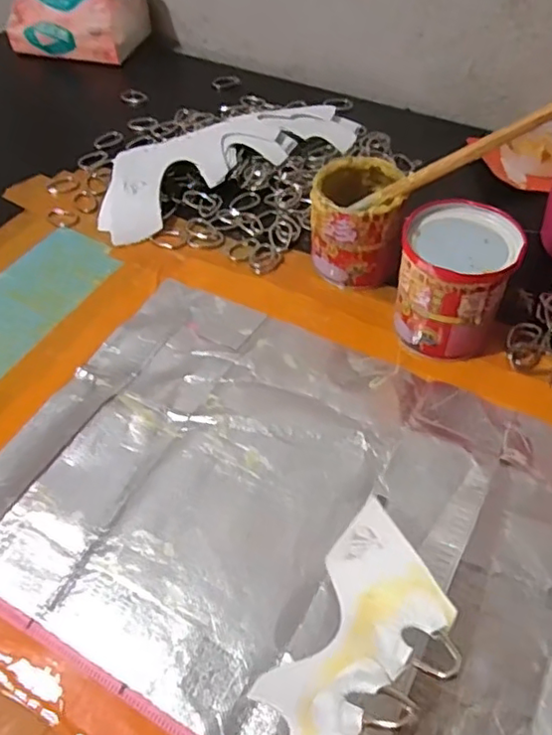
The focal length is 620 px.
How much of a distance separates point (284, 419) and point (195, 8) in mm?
533

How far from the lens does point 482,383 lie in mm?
388

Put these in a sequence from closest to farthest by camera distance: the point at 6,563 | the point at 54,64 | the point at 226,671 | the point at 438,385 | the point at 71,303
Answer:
the point at 226,671
the point at 6,563
the point at 438,385
the point at 71,303
the point at 54,64

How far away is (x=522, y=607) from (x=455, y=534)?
45 mm

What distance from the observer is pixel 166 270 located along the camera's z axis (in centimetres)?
46.0

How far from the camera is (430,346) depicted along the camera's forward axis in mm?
395

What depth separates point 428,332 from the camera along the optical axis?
1.288 feet

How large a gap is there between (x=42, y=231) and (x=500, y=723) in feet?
1.461

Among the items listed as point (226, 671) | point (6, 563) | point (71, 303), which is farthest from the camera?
point (71, 303)

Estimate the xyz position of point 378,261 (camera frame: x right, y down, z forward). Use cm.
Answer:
(7.1, -7.3, 42.6)

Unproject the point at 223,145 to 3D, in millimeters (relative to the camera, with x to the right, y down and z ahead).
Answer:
(-44, -186, 513)

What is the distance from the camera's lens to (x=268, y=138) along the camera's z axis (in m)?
0.524

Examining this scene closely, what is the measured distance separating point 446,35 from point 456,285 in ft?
1.060

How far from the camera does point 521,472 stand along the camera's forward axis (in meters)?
0.349

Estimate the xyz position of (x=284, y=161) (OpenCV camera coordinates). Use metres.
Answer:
(0.008, -0.177, 0.525)

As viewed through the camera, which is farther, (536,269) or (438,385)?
(536,269)

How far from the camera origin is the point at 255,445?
1.184ft

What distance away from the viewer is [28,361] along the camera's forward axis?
41.2 cm

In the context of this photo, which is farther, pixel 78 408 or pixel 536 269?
pixel 536 269

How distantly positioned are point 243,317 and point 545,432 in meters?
0.205

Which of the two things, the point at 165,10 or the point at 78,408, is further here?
the point at 165,10

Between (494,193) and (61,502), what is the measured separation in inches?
16.50

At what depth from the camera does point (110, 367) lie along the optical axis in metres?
0.403
